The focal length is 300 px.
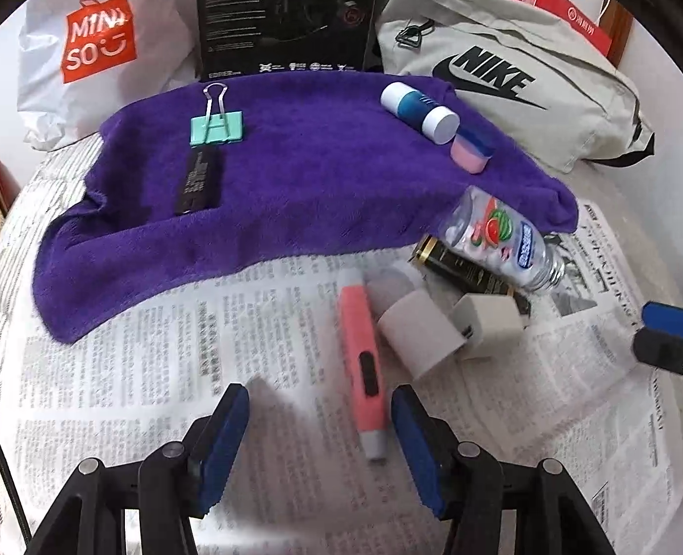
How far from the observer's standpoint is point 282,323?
0.140m

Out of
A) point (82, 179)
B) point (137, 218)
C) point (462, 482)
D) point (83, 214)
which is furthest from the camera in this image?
point (82, 179)

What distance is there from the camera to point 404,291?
13.7cm

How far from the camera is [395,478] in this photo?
0.100 metres

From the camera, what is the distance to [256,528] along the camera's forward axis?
0.080 m

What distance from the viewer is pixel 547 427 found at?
4.60 inches

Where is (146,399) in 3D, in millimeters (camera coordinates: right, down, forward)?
(-87, 53, 107)

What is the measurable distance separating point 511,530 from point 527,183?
23.9 cm

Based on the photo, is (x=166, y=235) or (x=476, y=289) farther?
(x=476, y=289)

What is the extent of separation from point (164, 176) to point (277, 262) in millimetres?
120

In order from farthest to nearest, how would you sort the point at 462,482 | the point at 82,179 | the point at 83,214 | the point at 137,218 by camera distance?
the point at 82,179 > the point at 137,218 > the point at 83,214 > the point at 462,482

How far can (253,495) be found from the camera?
89mm

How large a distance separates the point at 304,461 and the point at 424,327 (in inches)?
2.86

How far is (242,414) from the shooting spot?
10.0 centimetres

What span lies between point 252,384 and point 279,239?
69mm

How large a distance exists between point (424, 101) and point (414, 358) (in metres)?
0.233

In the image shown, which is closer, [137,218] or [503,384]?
[503,384]

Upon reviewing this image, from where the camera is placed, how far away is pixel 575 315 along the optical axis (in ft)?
0.554

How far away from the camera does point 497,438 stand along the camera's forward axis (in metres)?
0.114

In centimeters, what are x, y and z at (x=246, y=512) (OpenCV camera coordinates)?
(-3.5, 8.7, 8.4)

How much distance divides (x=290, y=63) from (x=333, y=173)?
24.2cm

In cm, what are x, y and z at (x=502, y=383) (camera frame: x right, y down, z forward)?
(8.5, 5.2, 13.4)

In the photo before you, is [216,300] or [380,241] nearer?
[216,300]
